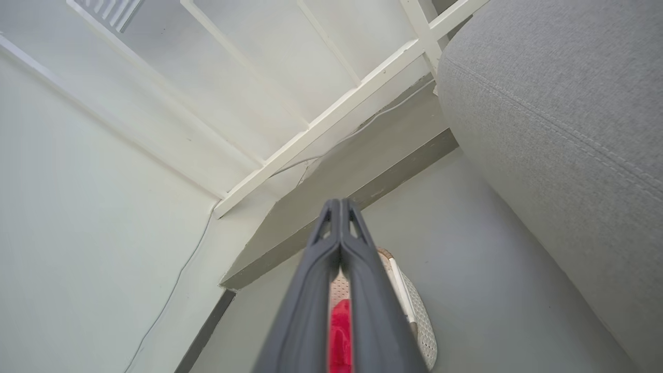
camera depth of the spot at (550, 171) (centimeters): 21.7
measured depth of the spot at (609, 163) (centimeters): 16.7
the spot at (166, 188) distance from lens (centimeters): 79.3
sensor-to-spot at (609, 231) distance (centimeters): 17.3
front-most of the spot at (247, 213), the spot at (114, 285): spot at (114, 285)
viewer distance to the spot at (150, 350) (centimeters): 77.5
